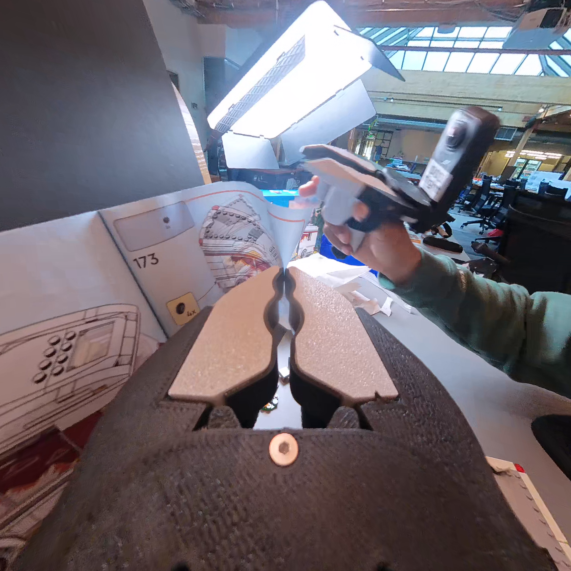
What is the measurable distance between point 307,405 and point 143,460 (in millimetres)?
44

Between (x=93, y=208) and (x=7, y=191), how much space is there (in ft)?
0.104

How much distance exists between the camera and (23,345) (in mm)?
87

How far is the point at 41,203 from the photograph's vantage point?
99 mm

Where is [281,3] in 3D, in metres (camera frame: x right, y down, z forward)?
(-0.066, -4.658, 3.951)

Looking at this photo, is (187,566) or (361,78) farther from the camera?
(361,78)

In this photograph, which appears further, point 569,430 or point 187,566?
point 569,430

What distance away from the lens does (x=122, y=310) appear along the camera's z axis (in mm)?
126

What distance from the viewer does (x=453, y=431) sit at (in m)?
0.057

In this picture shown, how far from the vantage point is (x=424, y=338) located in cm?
51.9

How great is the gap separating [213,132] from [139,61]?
31.7 centimetres

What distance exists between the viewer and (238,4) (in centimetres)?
414.3

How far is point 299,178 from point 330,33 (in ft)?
4.869

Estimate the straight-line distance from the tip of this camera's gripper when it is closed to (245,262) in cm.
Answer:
4.5

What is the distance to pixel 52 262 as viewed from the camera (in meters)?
0.098

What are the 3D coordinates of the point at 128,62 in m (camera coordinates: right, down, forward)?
(-0.101, -0.144, 0.155)

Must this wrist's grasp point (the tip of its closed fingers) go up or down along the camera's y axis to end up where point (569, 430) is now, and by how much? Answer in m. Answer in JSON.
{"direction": "down", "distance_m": 0.219}

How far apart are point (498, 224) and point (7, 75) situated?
5.449 metres

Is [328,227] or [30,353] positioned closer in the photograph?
[30,353]

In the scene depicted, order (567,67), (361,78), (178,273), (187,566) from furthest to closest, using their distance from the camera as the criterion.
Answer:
(567,67) → (361,78) → (178,273) → (187,566)

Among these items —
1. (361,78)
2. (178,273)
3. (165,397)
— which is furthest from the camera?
(361,78)

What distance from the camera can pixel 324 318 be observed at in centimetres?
9.1

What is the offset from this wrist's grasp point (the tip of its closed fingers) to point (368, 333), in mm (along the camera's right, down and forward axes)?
(29, 26, -60)

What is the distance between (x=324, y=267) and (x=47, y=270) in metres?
0.473

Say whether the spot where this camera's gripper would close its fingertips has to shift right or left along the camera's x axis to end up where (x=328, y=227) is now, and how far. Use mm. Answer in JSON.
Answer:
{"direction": "right", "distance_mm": 56}

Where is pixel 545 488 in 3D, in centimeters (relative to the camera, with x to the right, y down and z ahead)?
(32.0, 25.0, 29.4)

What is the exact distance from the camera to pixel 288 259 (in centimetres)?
17.5
